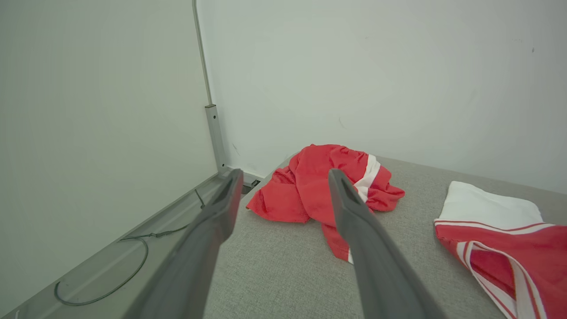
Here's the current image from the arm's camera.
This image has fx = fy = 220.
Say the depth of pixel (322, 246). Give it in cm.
26.6 cm from the camera.
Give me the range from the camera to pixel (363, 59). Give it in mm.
The camera is 551 mm from pixel (363, 59).
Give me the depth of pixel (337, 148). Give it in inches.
Roughly 16.3 in.
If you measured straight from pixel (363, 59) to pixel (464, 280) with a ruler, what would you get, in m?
About 0.505 m.
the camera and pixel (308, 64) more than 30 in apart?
no
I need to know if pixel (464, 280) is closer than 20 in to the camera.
yes
